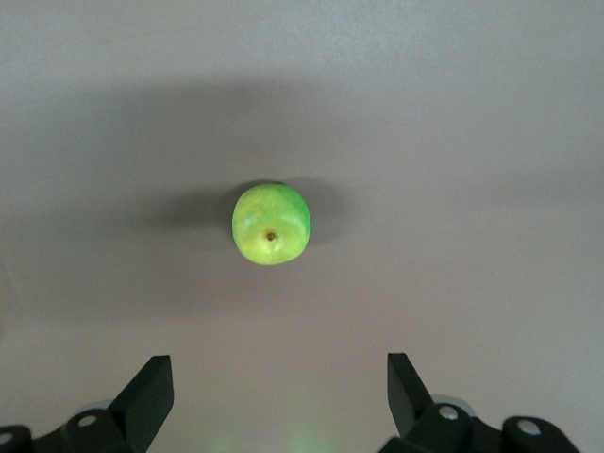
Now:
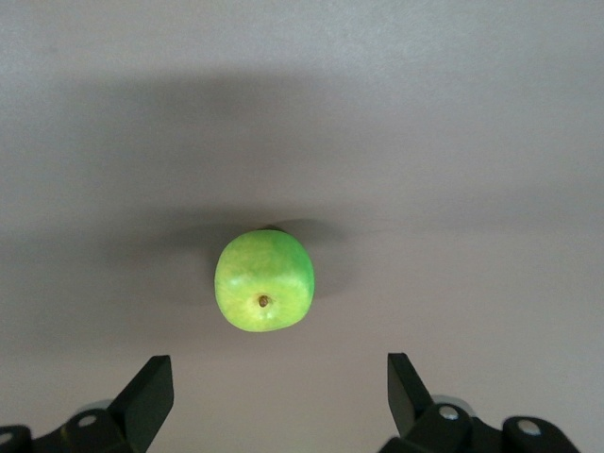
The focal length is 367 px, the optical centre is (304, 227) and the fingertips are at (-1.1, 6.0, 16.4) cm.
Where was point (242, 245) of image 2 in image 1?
[254, 193]
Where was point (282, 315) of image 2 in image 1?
[285, 248]
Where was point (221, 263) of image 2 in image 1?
[238, 206]
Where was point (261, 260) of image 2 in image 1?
[269, 202]
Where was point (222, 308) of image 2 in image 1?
[238, 242]
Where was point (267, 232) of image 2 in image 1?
[273, 185]
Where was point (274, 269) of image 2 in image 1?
[279, 209]
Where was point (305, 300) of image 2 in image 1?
[303, 236]
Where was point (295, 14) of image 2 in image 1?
[296, 12]
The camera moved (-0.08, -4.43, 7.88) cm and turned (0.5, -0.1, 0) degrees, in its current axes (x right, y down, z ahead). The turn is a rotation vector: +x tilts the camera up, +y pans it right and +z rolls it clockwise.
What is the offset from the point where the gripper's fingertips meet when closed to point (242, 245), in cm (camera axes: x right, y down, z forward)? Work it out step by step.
Same point in image 1: (254, 193)
Lens distortion: small
Corrected for the turn = (254, 193) rotated by (-0.5, 0.1, 0) degrees = (255, 196)
Disparity in y = 196 − 245 = -49 px
Pixels from centre = 196 − 227 = -31 px
Depth = (focal length × move down − pixels from centre × move ahead) / disparity = (367 × (-4.43) − (-31) × 7.88) / (-49) = (-1625.81 − (-244.28)) / (-49) = -1381.53 / (-49) = 28.2 cm
Right of the camera = (x − centre x) × depth / focal length = (242 − 304) × 28.2 / 367 = -4.8 cm
Down from the camera = (y − centre y) × depth / focal length = (245 − 227) × 28.2 / 367 = 1.4 cm
Offset = (right, down, depth) − fingertips = (-4.8, 1.4, 28.2) − (-1.1, 6.0, 16.4) = (-3.7, -4.6, 11.8) cm
If I closed now, would that point be between the fingertips? no
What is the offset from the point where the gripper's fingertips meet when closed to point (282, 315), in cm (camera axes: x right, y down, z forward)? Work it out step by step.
Same point in image 1: (285, 248)
Lens distortion: small
Corrected for the turn = (285, 248) rotated by (-0.5, 0.1, 0) degrees = (286, 251)
Disparity in y = 251 − 315 = -64 px
Pixels from centre = 251 − 227 = 24 px
Depth = (focal length × move down − pixels from centre × move ahead) / disparity = (367 × (-4.43) − 24 × 7.88) / (-64) = (-1625.81 − 189.12) / (-64) = -1814.93 / (-64) = 28.4 cm
Right of the camera = (x − centre x) × depth / focal length = (282 − 304) × 28.4 / 367 = -1.7 cm
Down from the camera = (y − centre y) × depth / focal length = (315 − 227) × 28.4 / 367 = 6.8 cm
Offset = (right, down, depth) − fingertips = (-1.7, 6.8, 28.4) − (-1.1, 6.0, 16.4) = (-0.6, 0.8, 12.0) cm
If I closed now, would that point be between the fingertips? no
